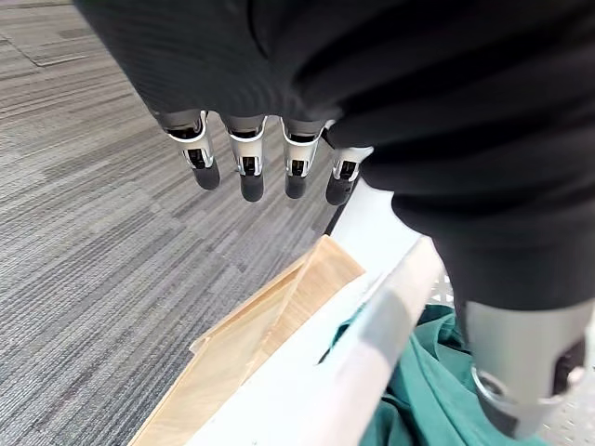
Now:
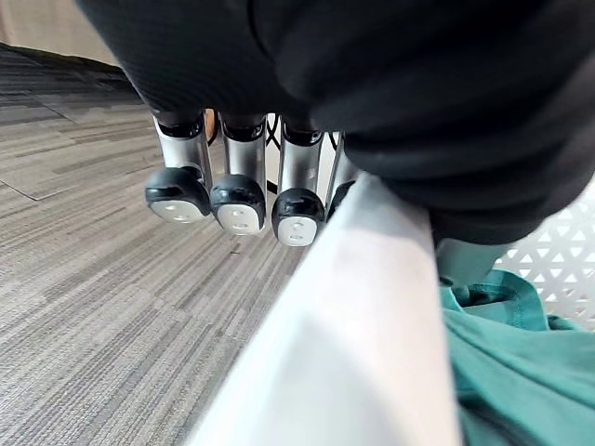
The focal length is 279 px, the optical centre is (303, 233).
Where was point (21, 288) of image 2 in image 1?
[21, 162]
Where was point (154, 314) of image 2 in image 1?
[150, 217]
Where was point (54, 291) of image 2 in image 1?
[53, 172]
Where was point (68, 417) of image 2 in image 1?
[61, 291]
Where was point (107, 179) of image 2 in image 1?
hidden
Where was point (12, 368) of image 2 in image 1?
[11, 238]
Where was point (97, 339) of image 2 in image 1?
[92, 228]
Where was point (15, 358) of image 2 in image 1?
[14, 229]
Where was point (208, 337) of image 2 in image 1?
[198, 250]
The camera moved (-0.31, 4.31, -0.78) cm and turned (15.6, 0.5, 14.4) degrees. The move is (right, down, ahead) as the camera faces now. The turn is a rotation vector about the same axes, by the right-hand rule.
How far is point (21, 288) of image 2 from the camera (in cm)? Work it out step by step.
Match in image 1: (21, 162)
Lens distortion: small
With the camera's turn undone = (21, 162) rotated by (-15.6, -0.5, -14.4) degrees = (16, 311)
Shift in y = 311 - 288 = 23 px
Pixels from centre = 311 - 233 = 78 px
Depth = (focal length * move down - pixels from centre * move ahead) / shift = (279 * 4.31 - 78 * (-0.78)) / 23 = (1202.49 - (-60.84)) / 23 = 1263.33 / 23 = 54.9 cm
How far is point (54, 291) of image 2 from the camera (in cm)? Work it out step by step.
Match in image 1: (53, 172)
Lens distortion: small
With the camera's turn undone = (53, 172) rotated by (-15.6, -0.5, -14.4) degrees = (49, 313)
Shift in y = 313 - 291 = 22 px
Pixels from centre = 313 - 233 = 80 px
Depth = (focal length * move down - pixels from centre * move ahead) / shift = (279 * 4.31 - 80 * (-0.78)) / 22 = (1202.49 - (-62.4)) / 22 = 1264.89 / 22 = 57.5 cm
